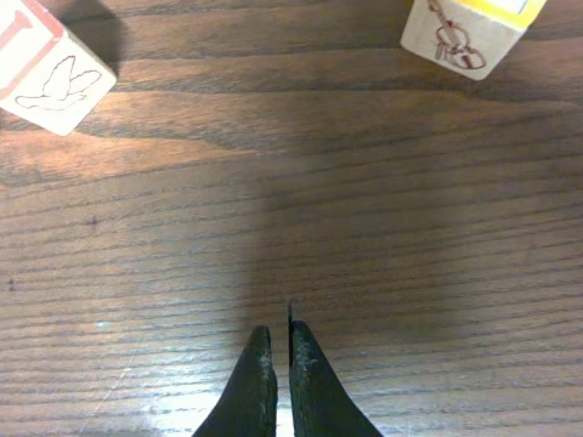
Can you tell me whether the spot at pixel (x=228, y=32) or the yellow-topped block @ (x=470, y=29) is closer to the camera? Looks like the yellow-topped block @ (x=470, y=29).
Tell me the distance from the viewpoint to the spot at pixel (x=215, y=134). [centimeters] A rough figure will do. 13 cm or so.
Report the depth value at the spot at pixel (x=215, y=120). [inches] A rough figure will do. The depth is 5 in.
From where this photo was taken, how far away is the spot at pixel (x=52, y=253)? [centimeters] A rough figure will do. I'd say 13 cm.
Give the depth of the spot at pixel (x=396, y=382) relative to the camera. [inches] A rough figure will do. 5 in from the camera.
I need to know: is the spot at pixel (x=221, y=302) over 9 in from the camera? no
